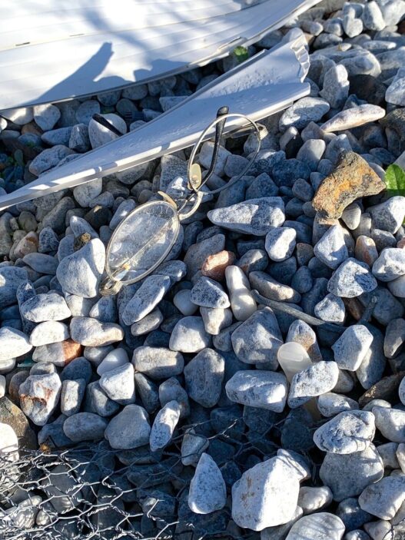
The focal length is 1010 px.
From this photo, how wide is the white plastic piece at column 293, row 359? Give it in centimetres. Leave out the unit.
2.0
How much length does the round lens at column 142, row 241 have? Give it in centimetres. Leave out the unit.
5.4
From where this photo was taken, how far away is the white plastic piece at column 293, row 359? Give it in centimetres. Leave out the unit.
51.7
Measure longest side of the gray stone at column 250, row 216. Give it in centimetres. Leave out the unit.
4.2
